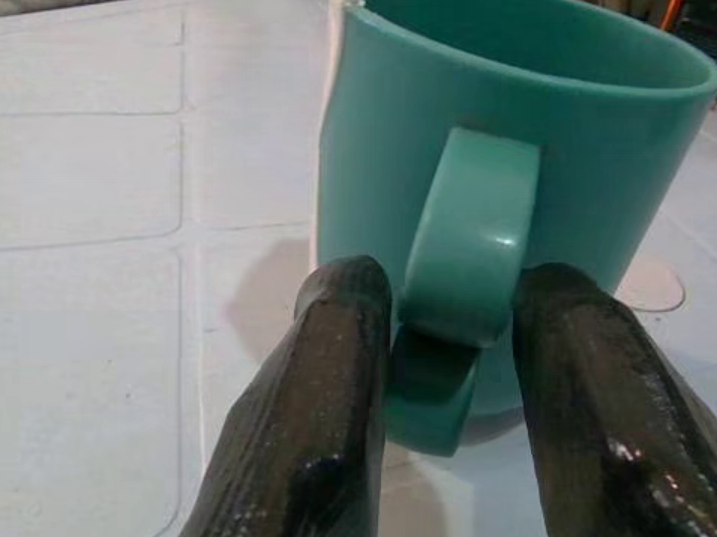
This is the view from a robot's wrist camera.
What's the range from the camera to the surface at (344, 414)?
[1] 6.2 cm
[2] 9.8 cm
1
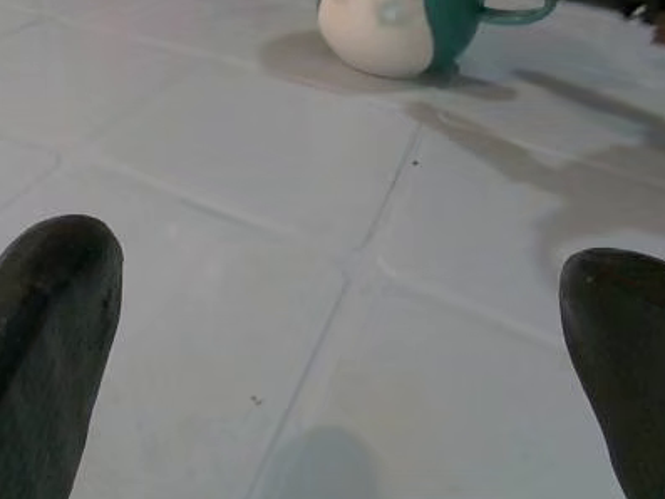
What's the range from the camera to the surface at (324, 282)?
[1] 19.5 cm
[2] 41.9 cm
1
